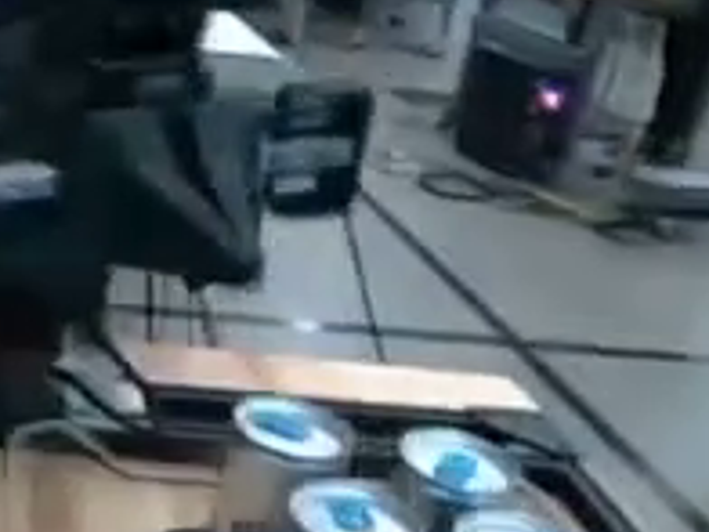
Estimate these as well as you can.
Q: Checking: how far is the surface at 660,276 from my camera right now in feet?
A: 16.4
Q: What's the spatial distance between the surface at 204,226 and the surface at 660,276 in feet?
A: 15.5
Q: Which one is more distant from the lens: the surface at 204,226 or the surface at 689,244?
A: surface at 689,244
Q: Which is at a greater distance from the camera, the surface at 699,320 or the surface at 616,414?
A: surface at 699,320
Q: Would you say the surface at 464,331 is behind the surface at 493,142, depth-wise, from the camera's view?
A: Nope.
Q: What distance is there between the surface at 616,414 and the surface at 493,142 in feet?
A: 7.9
